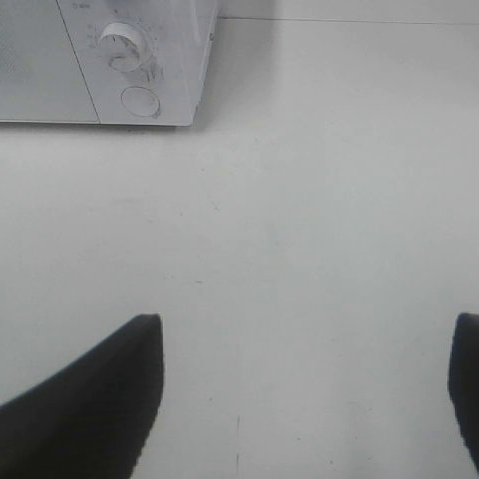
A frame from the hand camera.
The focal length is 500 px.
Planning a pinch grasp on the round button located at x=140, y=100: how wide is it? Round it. 4 cm
